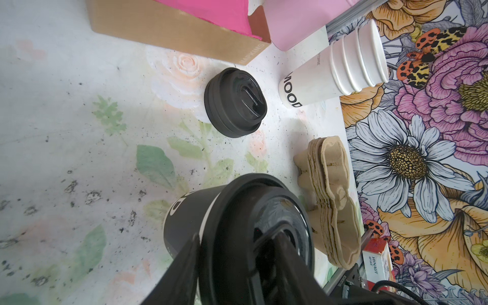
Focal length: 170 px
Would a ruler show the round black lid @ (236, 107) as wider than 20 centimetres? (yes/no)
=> no
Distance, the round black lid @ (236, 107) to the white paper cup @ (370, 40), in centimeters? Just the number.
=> 20.2
